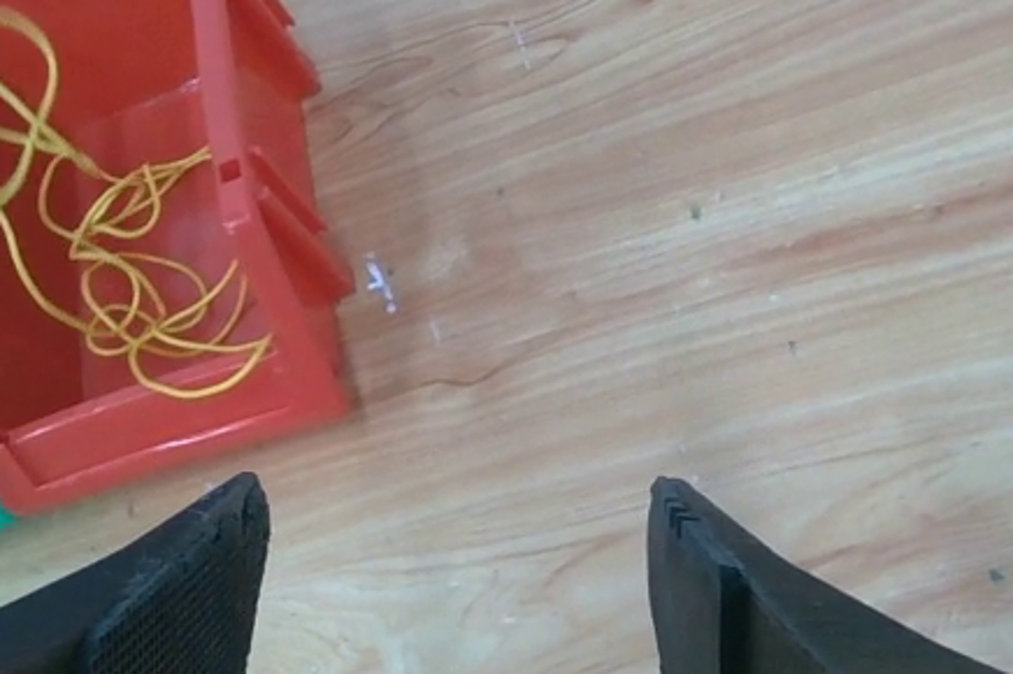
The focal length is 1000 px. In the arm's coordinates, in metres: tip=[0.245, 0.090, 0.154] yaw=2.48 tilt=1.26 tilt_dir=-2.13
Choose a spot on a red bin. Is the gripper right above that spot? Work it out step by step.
Red bin: at (156, 10)
Where the gripper would land: (642, 632)
Offset right in the picture: about -0.157 m
Offset up in the picture: about 0.218 m
Picture right, in the arm's axes = (cos(yaw), sin(yaw)) = (cos(2.48), sin(2.48)) = (-0.789, 0.614)
Picture up, in the arm's axes = (-sin(yaw), cos(yaw)) = (-0.614, -0.789)
Move = offset right * picture right + offset up * picture up = -0.157 * (-0.789, 0.614) + 0.218 * (-0.614, -0.789) = (-0.010, -0.268) m
New position = tip + move = (0.245, 0.090) + (-0.010, -0.268) = (0.235, -0.178) m
Distance to move = sqrt((-0.010)^2 + (-0.268)^2) = 0.268 m
Lined up (within 0.02 m)? 0.268 >= 0.02, so no
